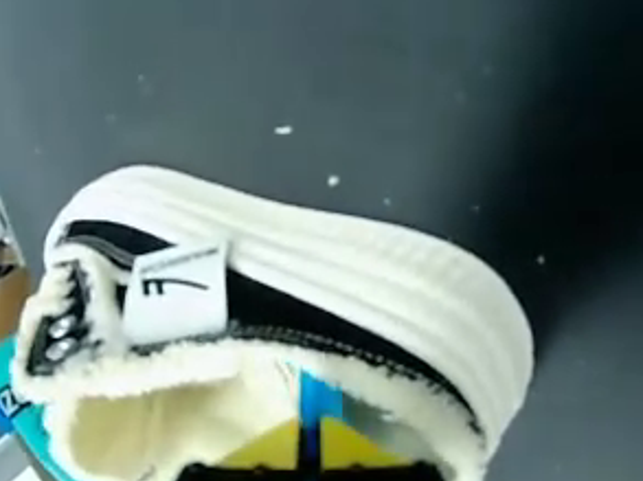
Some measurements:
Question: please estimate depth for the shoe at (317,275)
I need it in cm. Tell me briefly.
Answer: The shoe at (317,275) has a depth from the camera of 12 centimeters.

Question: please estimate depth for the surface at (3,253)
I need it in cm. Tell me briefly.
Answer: The surface at (3,253) has a depth from the camera of 240 centimeters.

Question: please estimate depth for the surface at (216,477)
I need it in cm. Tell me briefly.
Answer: The surface at (216,477) has a depth from the camera of 7 centimeters.

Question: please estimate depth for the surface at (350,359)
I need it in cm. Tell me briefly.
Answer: The surface at (350,359) has a depth from the camera of 10 centimeters.

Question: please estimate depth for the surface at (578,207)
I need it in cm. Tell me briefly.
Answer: The surface at (578,207) has a depth from the camera of 10 centimeters.

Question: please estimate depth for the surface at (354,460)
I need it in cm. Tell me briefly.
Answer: The surface at (354,460) has a depth from the camera of 9 centimeters.

